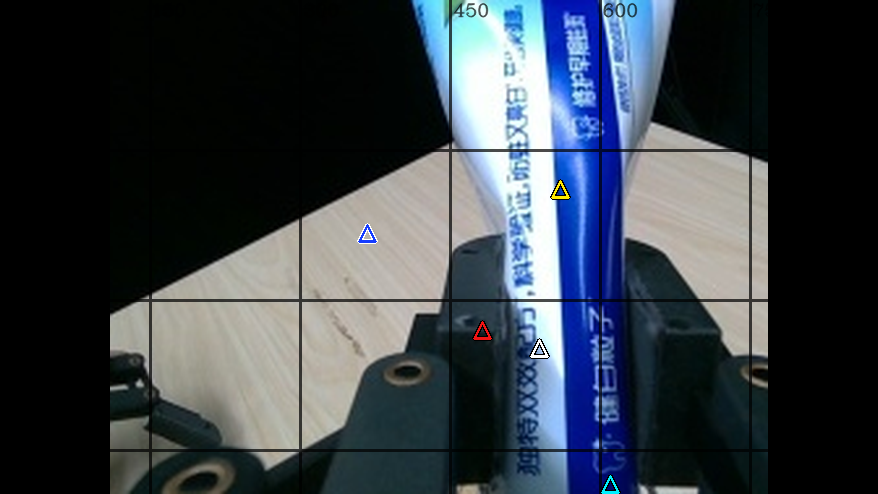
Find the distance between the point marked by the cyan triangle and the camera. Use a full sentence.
The picture puts the point marked by the cyan triangle at a depth of 7.7 cm.
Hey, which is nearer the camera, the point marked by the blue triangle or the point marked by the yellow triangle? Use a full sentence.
Of the point marked by the blue triangle and the point marked by the yellow triangle, the shallower in depth is the point marked by the yellow triangle.
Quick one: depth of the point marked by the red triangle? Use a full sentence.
In camera coordinates, the point marked by the red triangle has a depth of 7.3 cm.
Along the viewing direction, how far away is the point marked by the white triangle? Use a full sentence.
The distance from the camera to the point marked by the white triangle is 8.2 cm.
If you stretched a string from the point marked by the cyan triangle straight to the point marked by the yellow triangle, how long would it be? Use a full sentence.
A string stretched from the point marked by the cyan triangle to the point marked by the yellow triangle would measure 4.3 cm.
